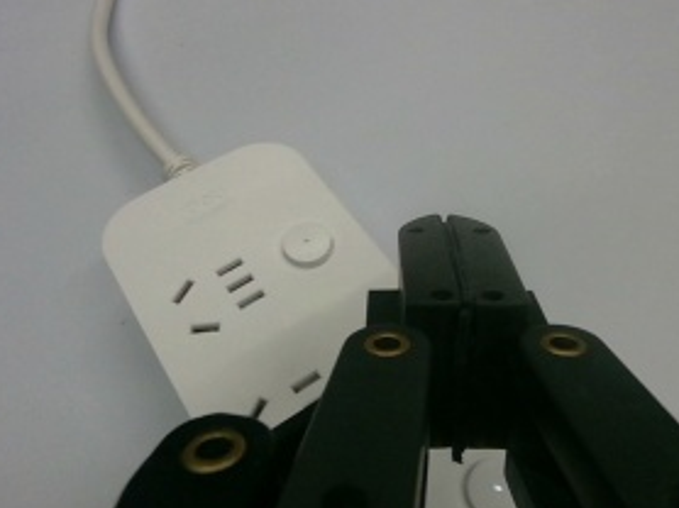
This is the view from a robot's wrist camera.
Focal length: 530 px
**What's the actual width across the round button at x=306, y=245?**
Around 1.5 centimetres

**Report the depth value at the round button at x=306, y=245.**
Around 15.5 centimetres

